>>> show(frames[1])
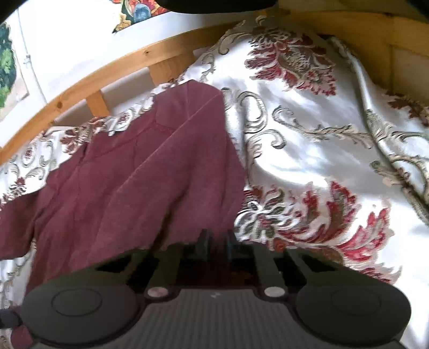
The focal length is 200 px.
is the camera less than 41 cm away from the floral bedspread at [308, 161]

Yep

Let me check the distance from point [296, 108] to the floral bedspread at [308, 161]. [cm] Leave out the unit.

9.1

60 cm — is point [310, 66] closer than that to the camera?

Yep

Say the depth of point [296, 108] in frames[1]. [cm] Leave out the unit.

22.6

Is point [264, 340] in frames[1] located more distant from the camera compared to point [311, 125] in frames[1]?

Nope

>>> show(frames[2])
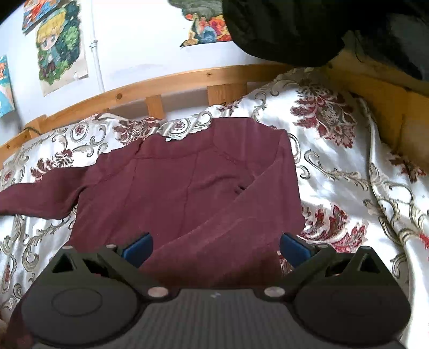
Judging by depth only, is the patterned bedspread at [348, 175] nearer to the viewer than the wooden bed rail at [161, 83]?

Yep

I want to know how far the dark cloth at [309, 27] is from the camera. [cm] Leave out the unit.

23.0

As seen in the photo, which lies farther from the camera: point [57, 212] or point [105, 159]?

point [105, 159]

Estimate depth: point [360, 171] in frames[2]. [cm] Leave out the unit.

28.0

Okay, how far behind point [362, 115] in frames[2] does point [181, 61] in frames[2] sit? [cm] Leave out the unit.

20.5

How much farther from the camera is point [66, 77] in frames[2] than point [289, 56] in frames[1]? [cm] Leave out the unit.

25.8

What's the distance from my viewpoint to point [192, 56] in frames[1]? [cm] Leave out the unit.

42.4

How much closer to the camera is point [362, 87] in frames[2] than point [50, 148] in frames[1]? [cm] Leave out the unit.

6.2

